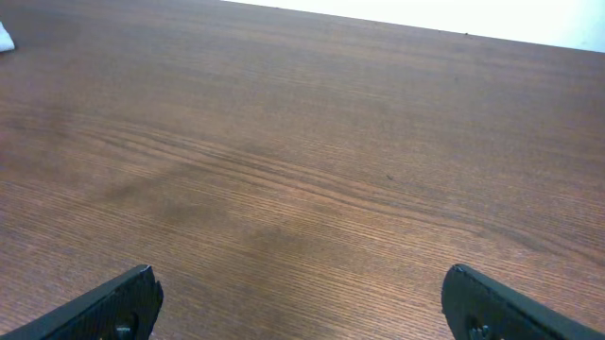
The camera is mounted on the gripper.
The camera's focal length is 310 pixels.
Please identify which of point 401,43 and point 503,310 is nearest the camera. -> point 503,310
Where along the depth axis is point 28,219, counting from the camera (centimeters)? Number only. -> 25.5
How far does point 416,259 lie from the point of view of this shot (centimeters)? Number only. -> 24.0
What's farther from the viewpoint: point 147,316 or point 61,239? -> point 61,239
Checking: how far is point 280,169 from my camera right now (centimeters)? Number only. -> 30.1
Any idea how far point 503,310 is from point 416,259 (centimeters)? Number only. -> 18.2
